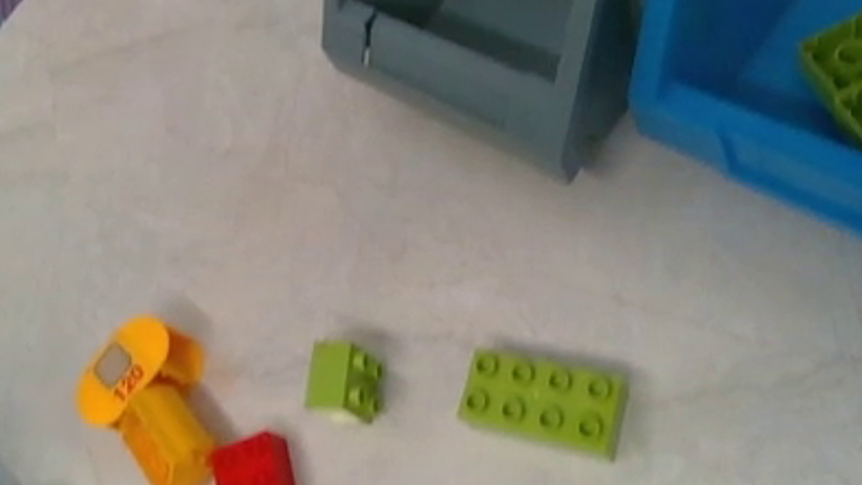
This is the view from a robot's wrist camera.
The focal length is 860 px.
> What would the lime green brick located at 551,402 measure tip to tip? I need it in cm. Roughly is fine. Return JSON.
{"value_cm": 6}
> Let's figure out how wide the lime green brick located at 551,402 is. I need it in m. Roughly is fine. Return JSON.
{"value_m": 0.03}
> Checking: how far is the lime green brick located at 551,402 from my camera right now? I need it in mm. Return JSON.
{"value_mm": 351}
